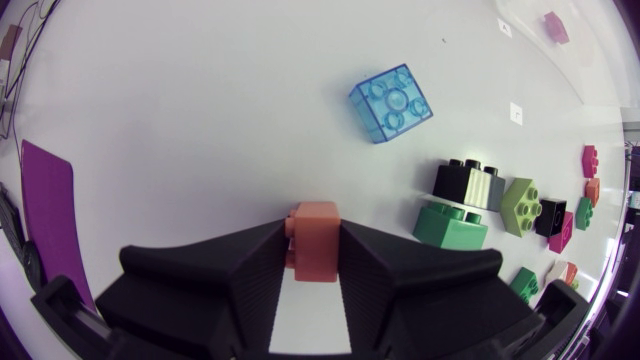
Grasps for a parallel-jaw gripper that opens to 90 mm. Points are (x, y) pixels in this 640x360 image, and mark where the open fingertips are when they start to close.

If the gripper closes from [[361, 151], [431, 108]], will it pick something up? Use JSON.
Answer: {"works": true}

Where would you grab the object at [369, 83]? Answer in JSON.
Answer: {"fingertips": [[344, 128], [423, 88]]}

